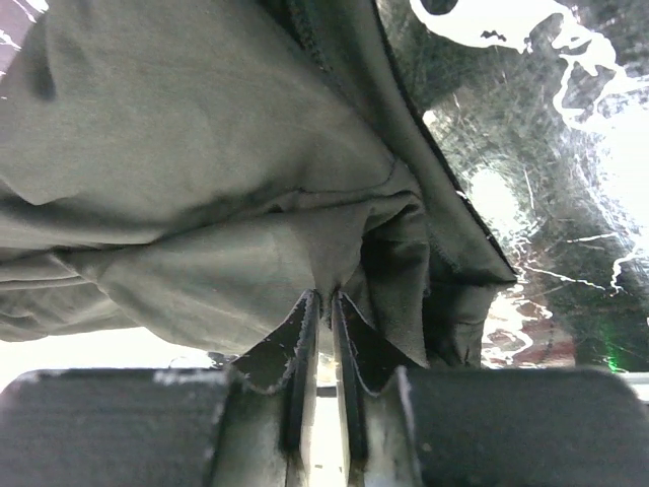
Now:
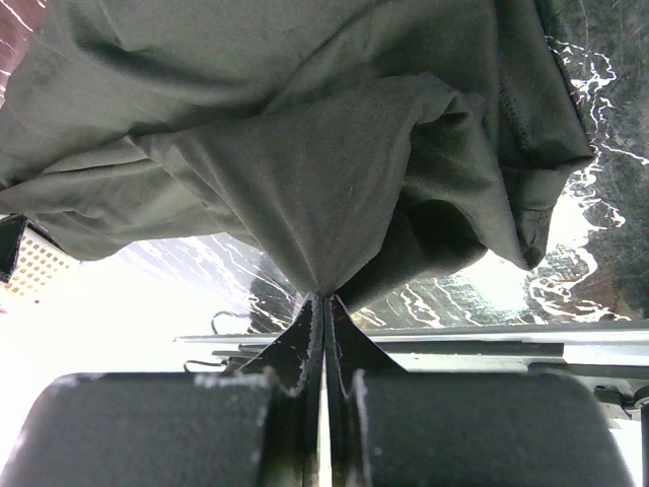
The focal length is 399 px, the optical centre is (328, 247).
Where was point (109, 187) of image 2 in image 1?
[33, 294]
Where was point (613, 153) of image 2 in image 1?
[535, 272]
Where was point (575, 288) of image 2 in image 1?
[516, 355]
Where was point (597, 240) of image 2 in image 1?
[530, 326]
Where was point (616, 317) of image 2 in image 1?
hidden
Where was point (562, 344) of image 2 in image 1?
hidden
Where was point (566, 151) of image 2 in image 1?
[492, 276]
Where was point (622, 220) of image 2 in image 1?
[549, 314]
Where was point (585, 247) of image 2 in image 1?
[521, 330]
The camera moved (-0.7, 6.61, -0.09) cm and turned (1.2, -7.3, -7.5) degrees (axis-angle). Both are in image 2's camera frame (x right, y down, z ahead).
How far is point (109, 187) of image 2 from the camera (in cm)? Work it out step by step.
Same point in image 1: (33, 294)
Lens distortion: small
Corrected for the turn = (33, 294) rotated by (-1.2, 7.3, 7.5) degrees = (101, 266)
Disparity in y = 266 - 187 = 79 px
Pixels from centre = 266 - 247 = 19 px
Depth = (focal length × move down - pixels from centre × move ahead) / disparity = (399 × 6.61 - 19 × (-0.09)) / 79 = (2637.39 - (-1.71)) / 79 = 2639.1 / 79 = 33.4 cm
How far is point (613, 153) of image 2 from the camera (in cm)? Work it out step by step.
Same point in image 1: (535, 272)
Lens distortion: small
Corrected for the turn = (535, 272) rotated by (-1.2, 7.3, 7.5) degrees = (599, 315)
Disparity in y = 315 - 153 = 162 px
Pixels from centre = 315 - 247 = 68 px
Depth = (focal length × move down - pixels from centre × move ahead) / disparity = (399 × 6.61 - 68 × (-0.09)) / 162 = (2637.39 - (-6.12)) / 162 = 2643.51 / 162 = 16.3 cm
